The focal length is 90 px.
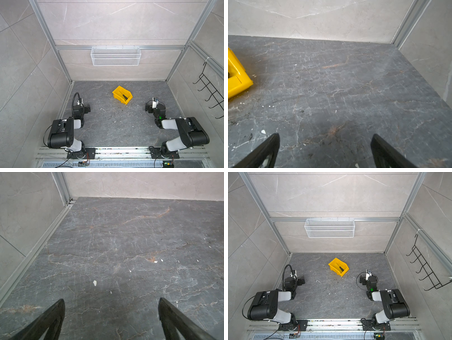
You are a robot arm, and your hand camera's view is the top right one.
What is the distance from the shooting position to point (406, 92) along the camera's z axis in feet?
0.837

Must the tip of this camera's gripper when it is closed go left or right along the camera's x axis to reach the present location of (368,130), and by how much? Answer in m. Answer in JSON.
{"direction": "right", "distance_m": 0.065}

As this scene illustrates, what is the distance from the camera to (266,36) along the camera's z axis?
14.15 inches

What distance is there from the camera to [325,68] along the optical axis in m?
0.268

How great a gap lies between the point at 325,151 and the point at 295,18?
412 millimetres

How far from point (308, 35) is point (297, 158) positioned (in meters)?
0.390

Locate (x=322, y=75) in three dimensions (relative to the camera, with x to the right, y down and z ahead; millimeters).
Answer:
(-48, -22, 249)

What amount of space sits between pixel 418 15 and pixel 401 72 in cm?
22.1

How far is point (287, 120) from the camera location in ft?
0.533

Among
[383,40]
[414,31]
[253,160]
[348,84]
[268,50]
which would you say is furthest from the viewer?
[383,40]

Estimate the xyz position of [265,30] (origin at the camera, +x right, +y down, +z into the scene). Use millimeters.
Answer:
(-307, -205, 347)

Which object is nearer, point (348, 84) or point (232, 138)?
point (232, 138)

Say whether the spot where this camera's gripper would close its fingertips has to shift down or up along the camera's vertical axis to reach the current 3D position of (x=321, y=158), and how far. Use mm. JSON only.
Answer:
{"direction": "down", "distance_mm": 55}

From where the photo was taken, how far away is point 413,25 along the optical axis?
1.257 ft

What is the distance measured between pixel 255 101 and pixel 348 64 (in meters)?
0.251

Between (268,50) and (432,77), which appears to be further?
(432,77)

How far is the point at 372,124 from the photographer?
0.189 metres

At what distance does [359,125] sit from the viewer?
0.596ft

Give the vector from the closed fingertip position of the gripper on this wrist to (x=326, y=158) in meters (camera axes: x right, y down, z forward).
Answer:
(-0.007, 0.056, 0.048)

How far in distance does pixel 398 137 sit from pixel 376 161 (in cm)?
11.9

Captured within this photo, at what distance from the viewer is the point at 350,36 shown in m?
0.411

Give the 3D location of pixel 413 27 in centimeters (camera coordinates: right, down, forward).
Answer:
(26.6, -19.6, 38.6)

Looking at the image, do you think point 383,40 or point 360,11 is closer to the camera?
point 360,11

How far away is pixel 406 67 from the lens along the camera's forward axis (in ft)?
1.062

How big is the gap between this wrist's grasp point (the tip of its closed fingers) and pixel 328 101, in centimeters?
11.1

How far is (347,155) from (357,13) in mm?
412

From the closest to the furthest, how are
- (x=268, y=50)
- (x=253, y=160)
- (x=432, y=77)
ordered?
(x=253, y=160) → (x=268, y=50) → (x=432, y=77)
